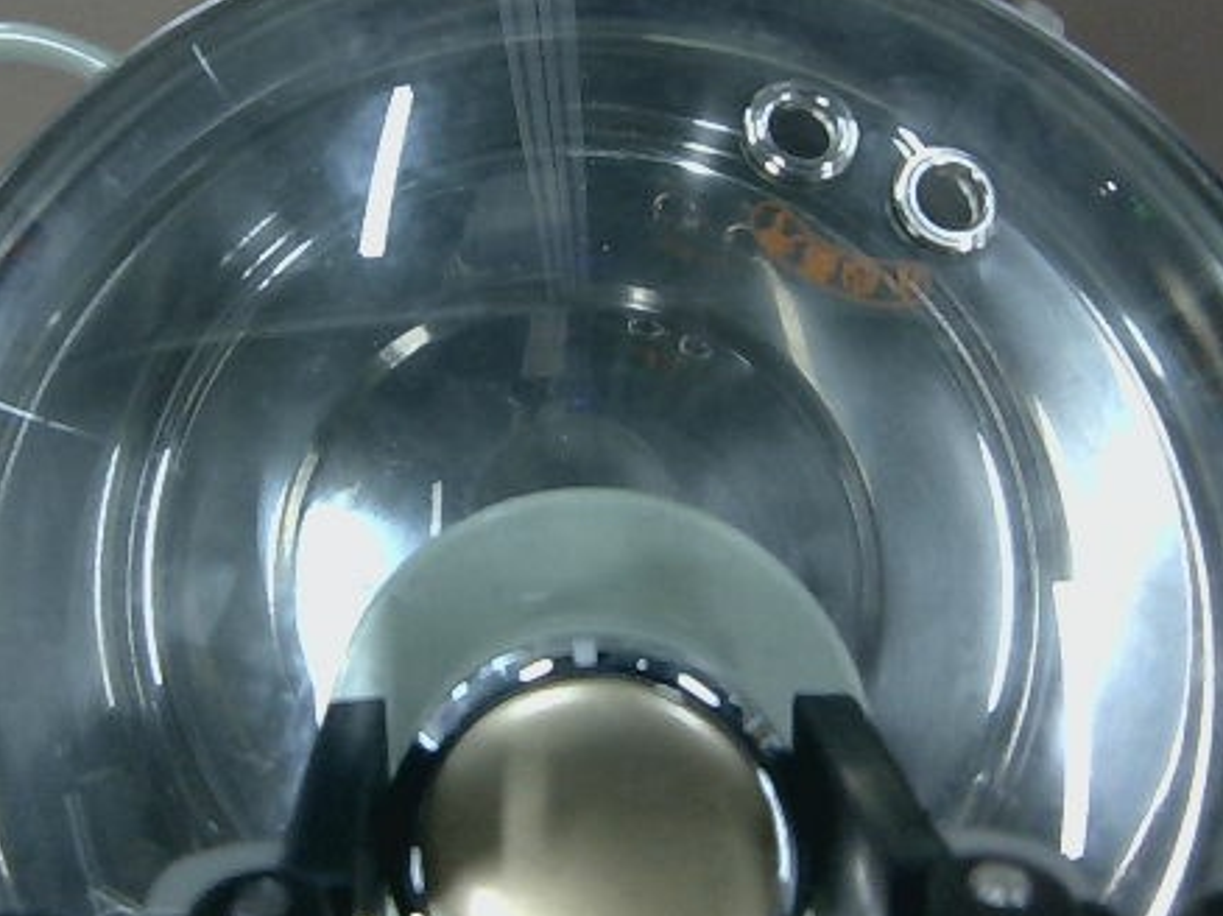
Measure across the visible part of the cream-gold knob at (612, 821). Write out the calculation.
Actual size ≈ 3.8 cm
Edge pixels: (417, 821), (783, 821)
Size in pixels = 783 - 417 = 366 px
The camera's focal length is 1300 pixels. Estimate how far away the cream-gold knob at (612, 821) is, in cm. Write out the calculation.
Distance = focal length × actual size / size in pixels = 1300 × 3.8 / 366 = 13.5 cm
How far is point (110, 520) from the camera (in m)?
0.229
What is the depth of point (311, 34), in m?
0.204
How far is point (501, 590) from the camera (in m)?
0.156
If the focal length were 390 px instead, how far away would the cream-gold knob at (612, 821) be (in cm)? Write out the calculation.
Distance = focal length × actual size / size in pixels = 390 × 3.8 / 366 = 4.0 cm
